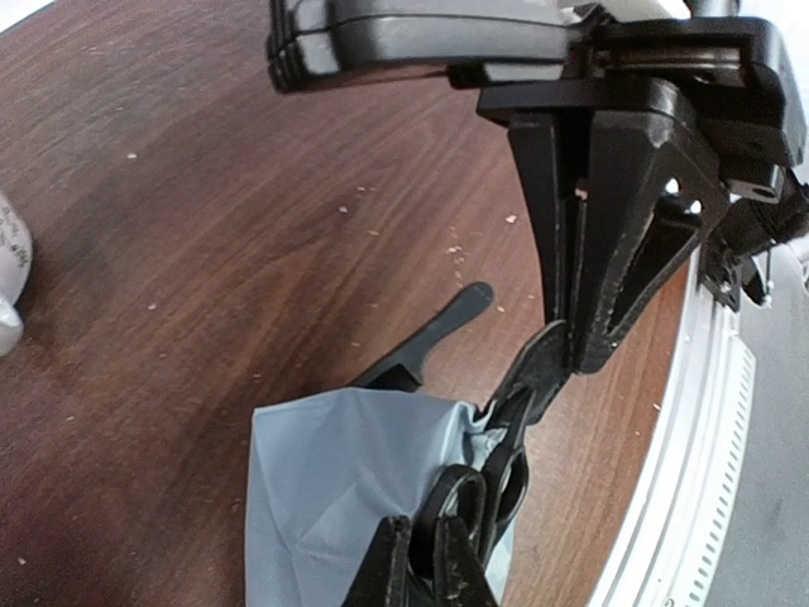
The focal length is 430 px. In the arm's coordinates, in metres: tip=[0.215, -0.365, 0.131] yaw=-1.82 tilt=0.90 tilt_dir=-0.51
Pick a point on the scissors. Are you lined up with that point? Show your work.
Scissors: at (487, 496)
Where the gripper would land, going straight down: (420, 536)
Offset right in the image ≈ 0.020 m
Offset up in the image ≈ 0.009 m
Image right, in the arm's axes = (cos(yaw), sin(yaw)) = (cos(-1.82), sin(-1.82)) = (-0.247, -0.969)
Image up, in the arm's axes = (-sin(yaw), cos(yaw)) = (0.969, -0.247)
Move = offset right × image right + offset up × image up = 0.020 × (-0.247, -0.969) + 0.009 × (0.969, -0.247) = (0.004, -0.022) m
New position = tip + move = (0.215, -0.365) + (0.004, -0.022) = (0.219, -0.387) m
Length of the move = √(0.004² + (-0.022)²) = 0.022 m
Lined up (within 0.02 m)? 0.022 ≥ 0.02, so no
